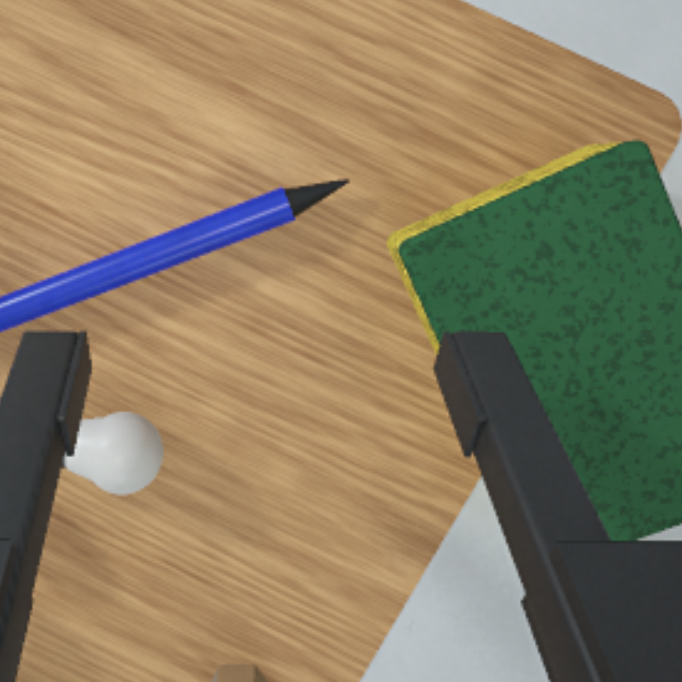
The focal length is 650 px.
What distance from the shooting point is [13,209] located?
6.76 inches

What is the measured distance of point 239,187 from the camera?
0.579 feet

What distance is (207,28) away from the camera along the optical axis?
0.540 feet

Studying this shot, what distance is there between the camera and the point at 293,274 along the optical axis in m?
0.185

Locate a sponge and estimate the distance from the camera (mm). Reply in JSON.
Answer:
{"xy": [601, 331], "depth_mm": 169}

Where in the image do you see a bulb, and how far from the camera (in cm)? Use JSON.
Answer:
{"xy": [117, 452], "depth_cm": 17.1}

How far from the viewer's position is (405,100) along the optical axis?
17.5cm

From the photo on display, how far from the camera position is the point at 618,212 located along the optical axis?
162 mm

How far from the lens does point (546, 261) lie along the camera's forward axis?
0.164 meters

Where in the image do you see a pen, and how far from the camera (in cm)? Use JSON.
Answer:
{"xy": [105, 274], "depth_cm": 17.0}

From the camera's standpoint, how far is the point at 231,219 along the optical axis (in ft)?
0.556
